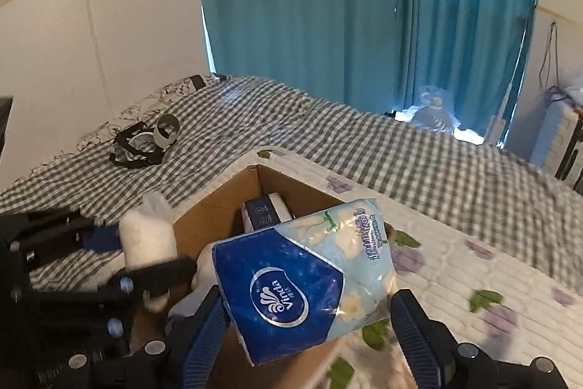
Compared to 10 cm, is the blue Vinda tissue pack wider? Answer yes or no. no
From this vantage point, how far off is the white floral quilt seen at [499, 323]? 26.1 cm
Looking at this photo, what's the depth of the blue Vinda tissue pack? 11.0 cm
